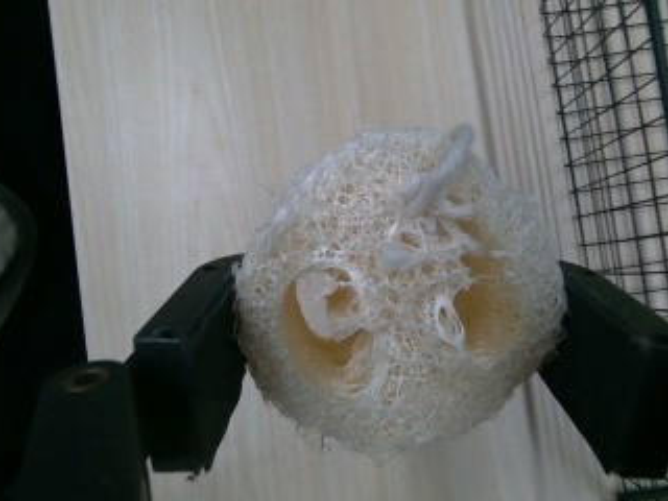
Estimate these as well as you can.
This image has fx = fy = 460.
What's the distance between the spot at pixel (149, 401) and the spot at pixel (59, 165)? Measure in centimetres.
32 cm
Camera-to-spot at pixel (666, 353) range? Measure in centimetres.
6 cm
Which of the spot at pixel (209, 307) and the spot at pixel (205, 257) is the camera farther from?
The spot at pixel (205, 257)
